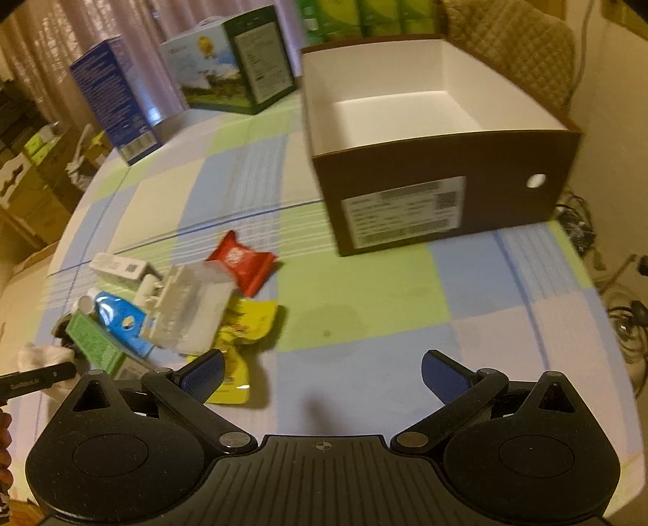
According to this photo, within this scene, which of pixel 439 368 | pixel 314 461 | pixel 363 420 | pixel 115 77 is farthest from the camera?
pixel 115 77

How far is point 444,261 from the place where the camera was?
0.267 metres

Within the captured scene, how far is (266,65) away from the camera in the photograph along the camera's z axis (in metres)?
0.454

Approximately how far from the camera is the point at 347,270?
283 mm

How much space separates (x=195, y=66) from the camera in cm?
46.5

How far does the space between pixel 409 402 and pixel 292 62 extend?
610 mm

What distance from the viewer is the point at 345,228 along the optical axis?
0.843 ft

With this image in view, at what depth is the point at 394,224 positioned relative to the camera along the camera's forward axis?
256 mm

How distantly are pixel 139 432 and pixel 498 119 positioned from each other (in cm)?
45.1

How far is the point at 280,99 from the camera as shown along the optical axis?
0.526m

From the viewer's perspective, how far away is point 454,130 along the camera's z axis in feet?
1.229

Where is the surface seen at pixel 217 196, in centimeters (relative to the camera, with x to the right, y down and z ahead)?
(-14.4, -11.5, 38.7)

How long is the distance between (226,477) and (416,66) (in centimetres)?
56.8

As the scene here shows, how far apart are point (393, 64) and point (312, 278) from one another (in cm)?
39.9

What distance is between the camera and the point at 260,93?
1.586 ft

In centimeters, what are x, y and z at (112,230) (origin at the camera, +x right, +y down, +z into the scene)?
(-34.5, -8.1, 40.8)

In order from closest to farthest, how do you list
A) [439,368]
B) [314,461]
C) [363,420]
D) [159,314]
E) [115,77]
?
[314,461], [439,368], [363,420], [159,314], [115,77]

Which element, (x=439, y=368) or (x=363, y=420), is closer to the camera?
(x=439, y=368)

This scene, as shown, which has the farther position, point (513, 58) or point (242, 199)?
point (513, 58)

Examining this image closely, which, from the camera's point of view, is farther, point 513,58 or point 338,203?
point 513,58

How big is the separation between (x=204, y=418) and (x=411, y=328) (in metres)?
0.202

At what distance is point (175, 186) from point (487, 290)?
45.3 cm

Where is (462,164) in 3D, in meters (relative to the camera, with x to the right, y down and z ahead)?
(0.107, -0.089, 0.203)
